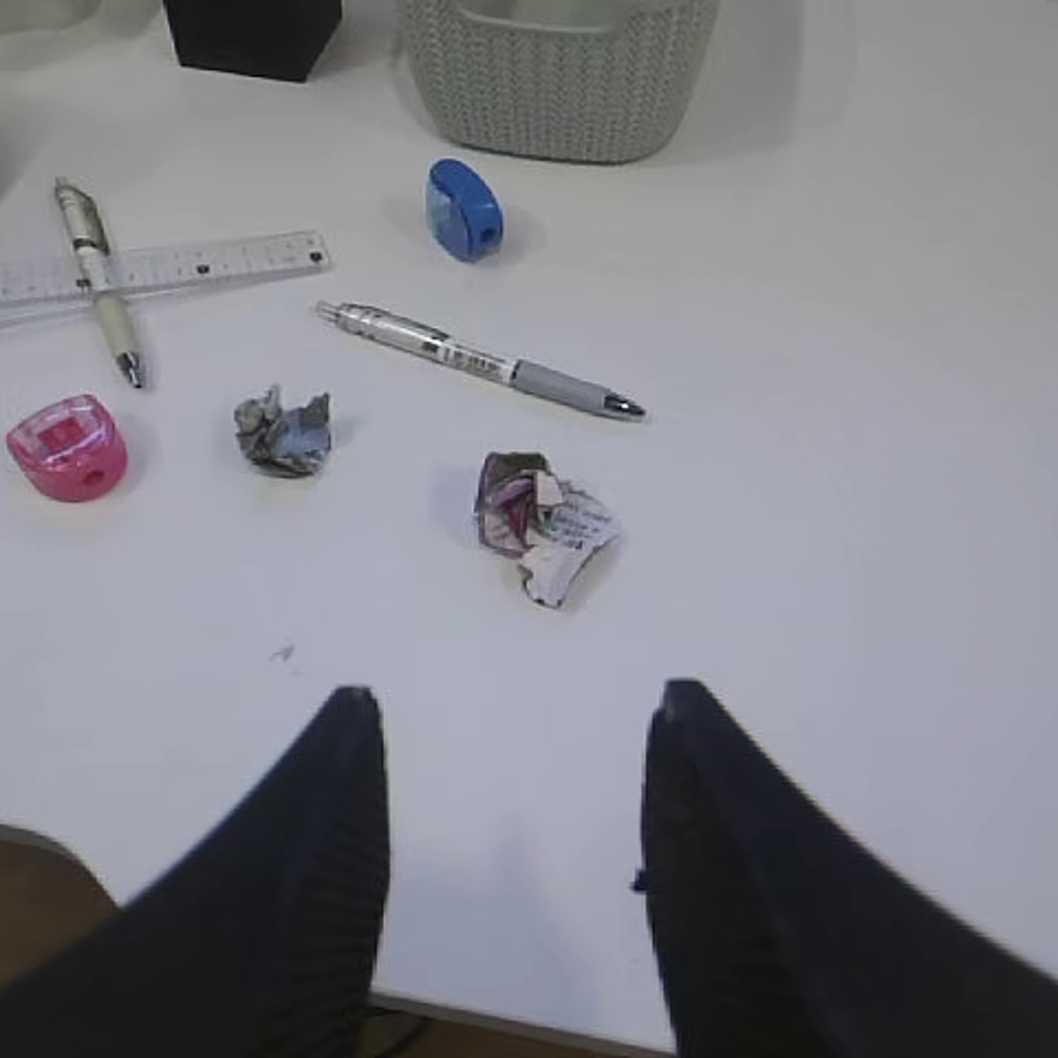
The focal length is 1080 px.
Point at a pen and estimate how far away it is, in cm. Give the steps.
Pixel: (375, 325)
Opposite edges: (319, 305), (642, 416)
Size in pixels = √((642 − 319)² + (416 − 305)²) = 342 px
Real size ≈ 15.1 cm
Depth = focal length × real size ÷ size in pixels = 1080 × 15.1 ÷ 342 = 47.7 cm
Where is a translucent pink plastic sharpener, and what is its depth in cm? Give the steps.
Pixel: (71, 452)
Opposite edges: (47, 407), (92, 498)
Size in pixels = √((92 − 47)² + (498 − 407)²) = 102 px
Real size ≈ 4.0 cm
Depth = focal length × real size ÷ size in pixels = 1080 × 4.0 ÷ 102 = 42.4 cm
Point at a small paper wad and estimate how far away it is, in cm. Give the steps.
Pixel: (538, 519)
Opposite edges: (480, 480), (584, 565)
Size in pixels = √((584 − 480)² + (565 − 480)²) = 134 px
Real size ≈ 4.8 cm
Depth = focal length × real size ÷ size in pixels = 1080 × 4.8 ÷ 134 = 38.7 cm
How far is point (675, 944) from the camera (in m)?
0.104
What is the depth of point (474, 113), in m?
0.525
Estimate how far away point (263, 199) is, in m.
0.523
